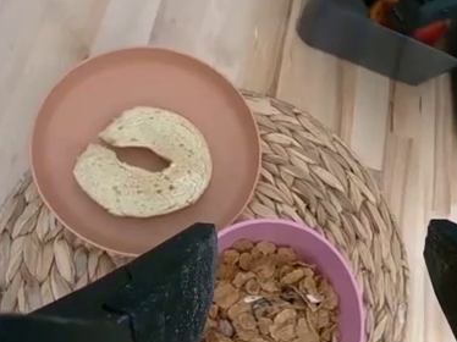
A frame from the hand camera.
in-plane offset from the gripper axis to the brownish-pink plate at (147, 76) = Left by 5.6 inches and up by 0.1 inches.
TCP centering move for the pink bowl at (282, 232) = Left by 0.6 inches and down by 4.2 inches.
the pink bowl at (282, 232) distance to camera = 12.4 inches.
remaining end effector advance to the brownish-pink plate at (147, 76) = 10.9 inches.
